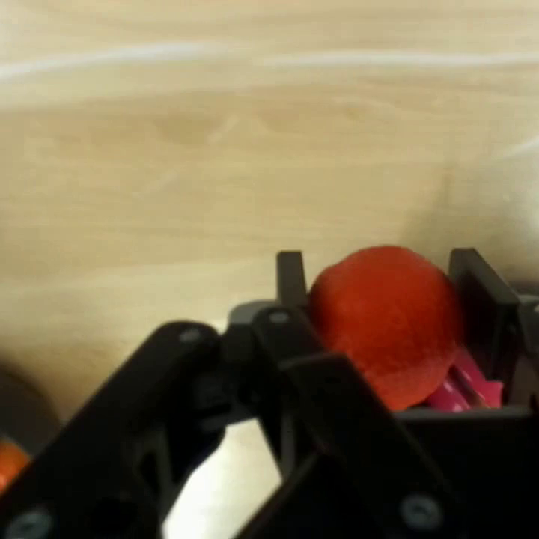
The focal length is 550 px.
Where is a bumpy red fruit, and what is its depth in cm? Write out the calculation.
Pixel: (384, 305)
Edges: (338, 263), (446, 370)
Apparent size = sqrt((446 - 338)**2 + (370 - 263)**2) = 152 px
True size ~ 4.0 cm
Depth = focal length * true size / apparent size = 550 * 4.0 / 152 = 14.5 cm
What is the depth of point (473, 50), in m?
0.256
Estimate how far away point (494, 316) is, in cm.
13.2
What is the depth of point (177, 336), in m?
0.116
